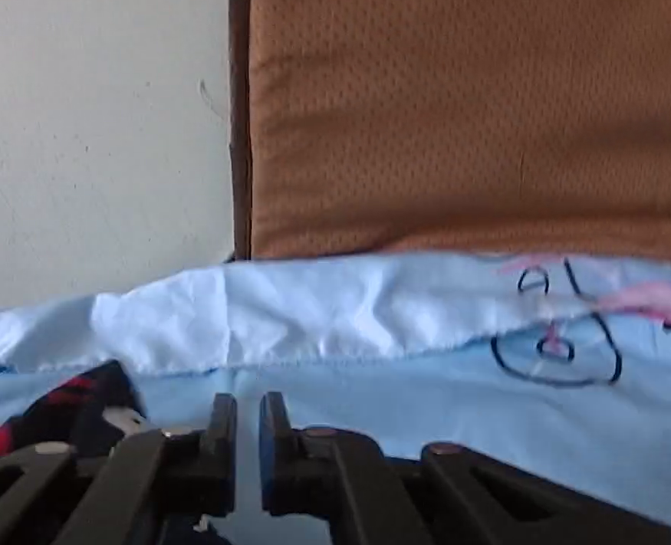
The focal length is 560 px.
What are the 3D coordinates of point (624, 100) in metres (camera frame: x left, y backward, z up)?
(-0.166, -0.281, 0.094)

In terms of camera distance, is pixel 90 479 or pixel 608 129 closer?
pixel 90 479

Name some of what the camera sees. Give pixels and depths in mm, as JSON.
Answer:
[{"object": "sheet", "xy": [525, 431], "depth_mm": 240}, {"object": "brown padded cushion", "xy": [487, 86], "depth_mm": 278}]

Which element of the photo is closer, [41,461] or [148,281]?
[41,461]

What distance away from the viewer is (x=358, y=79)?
0.904ft

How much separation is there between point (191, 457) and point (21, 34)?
29.2cm

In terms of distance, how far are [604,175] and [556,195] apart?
3.3cm

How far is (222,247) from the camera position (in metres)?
0.349

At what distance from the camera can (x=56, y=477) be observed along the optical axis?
70 millimetres

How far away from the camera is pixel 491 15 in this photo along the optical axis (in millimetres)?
258

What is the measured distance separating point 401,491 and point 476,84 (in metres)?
0.247

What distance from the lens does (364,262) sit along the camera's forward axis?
0.322 metres

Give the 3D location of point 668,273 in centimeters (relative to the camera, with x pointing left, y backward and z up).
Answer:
(-21.1, -31.6, -0.1)

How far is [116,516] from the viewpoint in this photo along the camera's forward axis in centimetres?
6.2

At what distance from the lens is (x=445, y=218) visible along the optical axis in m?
0.319

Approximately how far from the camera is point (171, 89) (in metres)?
0.296

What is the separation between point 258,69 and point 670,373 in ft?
0.866

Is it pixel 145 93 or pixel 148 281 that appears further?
pixel 148 281
